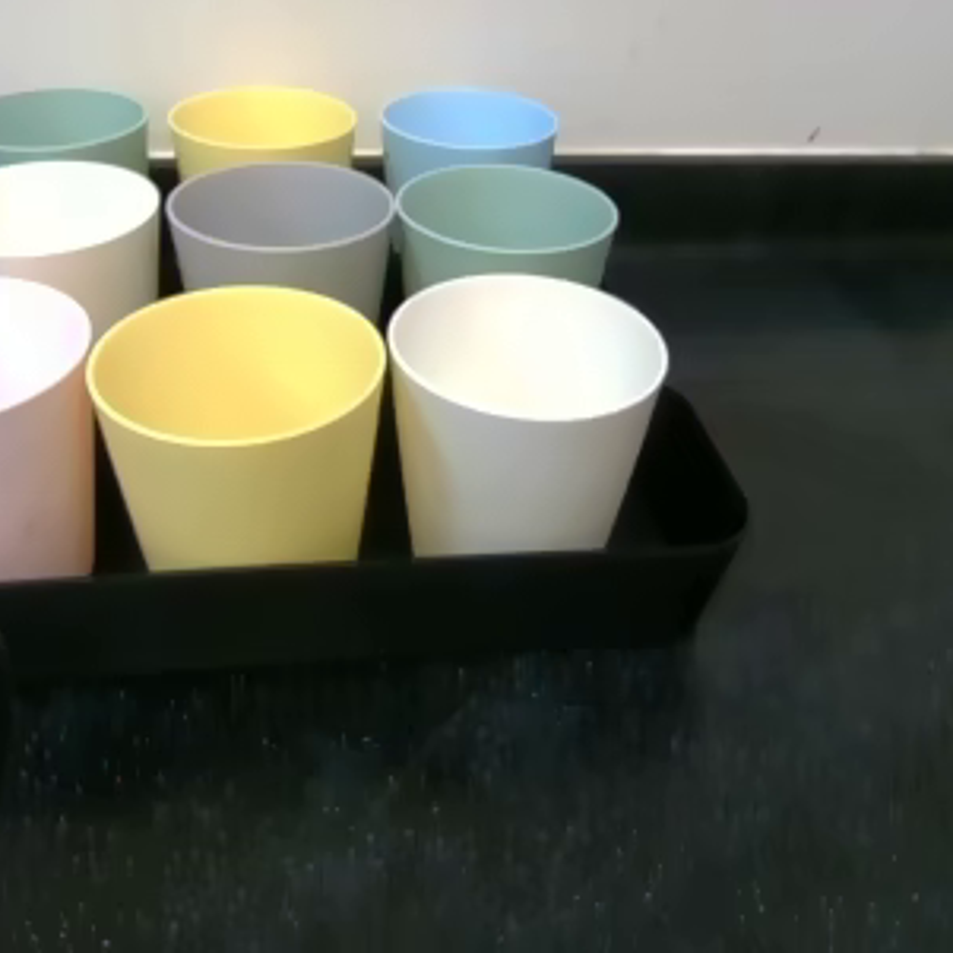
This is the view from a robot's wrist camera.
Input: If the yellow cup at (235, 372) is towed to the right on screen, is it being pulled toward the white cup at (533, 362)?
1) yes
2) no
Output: 1
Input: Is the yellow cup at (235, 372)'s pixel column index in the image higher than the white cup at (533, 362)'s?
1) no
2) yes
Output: 1
